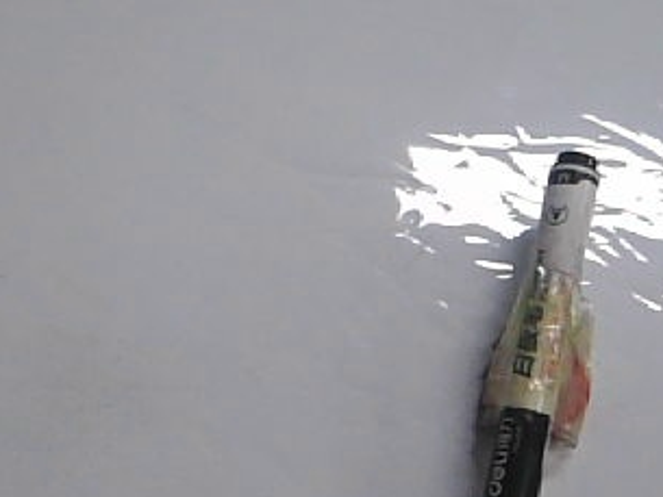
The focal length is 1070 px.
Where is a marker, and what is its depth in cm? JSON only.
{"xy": [535, 378], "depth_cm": 29.4}
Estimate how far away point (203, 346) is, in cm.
31.5
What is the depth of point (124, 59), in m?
0.349
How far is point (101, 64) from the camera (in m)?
0.348
